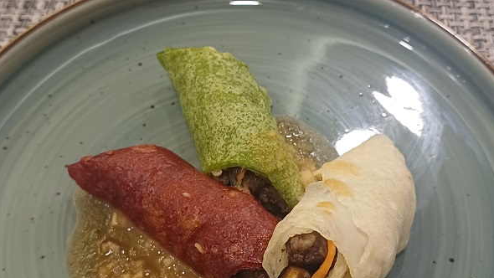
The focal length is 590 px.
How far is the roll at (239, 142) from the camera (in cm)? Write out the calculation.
Endpoints: (203, 46), (280, 218)
Actual span ≈ 7.2 cm
Span in the image = sqrt((280 - 203)^2 + (218 - 46)^2) = 188 px
Depth = focal length * actual span / span in the image = 590 * 7.2 / 188 = 22.6 cm
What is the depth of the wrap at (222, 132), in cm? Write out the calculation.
Endpoints: (206, 46), (278, 217)
Actual span ≈ 7.2 cm
Span in the image = sqrt((278 - 206)^2 + (217 - 46)^2) = 186 px
Depth = focal length * actual span / span in the image = 590 * 7.2 / 186 = 22.8 cm
